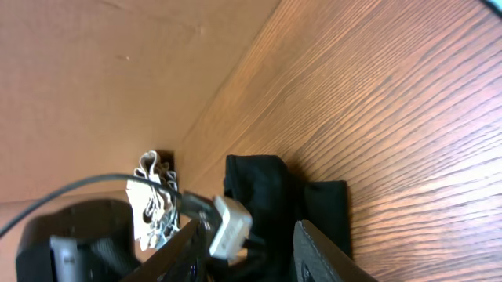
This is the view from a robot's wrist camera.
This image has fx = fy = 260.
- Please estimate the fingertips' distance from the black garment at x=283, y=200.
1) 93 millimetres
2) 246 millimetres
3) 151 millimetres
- 2
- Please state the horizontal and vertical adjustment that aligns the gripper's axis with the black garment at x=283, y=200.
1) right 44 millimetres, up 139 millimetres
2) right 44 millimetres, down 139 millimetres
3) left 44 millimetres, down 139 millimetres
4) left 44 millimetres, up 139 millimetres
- 2
